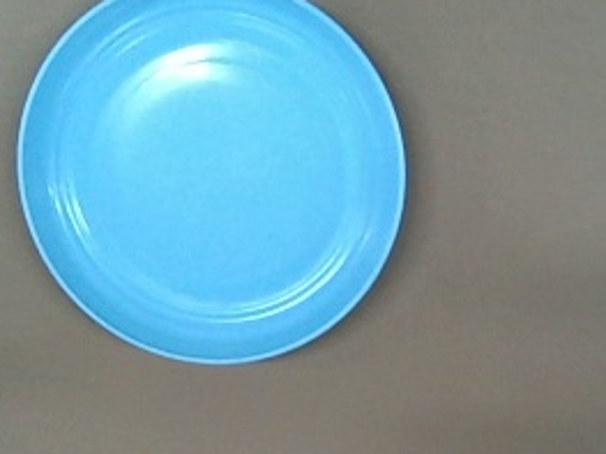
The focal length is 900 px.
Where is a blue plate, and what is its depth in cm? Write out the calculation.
Position in the image: (213, 167)
Opposite edges: (17, 169), (406, 169)
Size in pixels = 406 - 17 = 389 px
Real size ≈ 20.0 cm
Depth = focal length × real size / size in pixels = 900 × 20.0 / 389 = 46.3 cm
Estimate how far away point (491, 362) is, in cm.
50.2
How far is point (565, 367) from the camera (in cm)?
50.2
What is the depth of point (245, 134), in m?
0.463
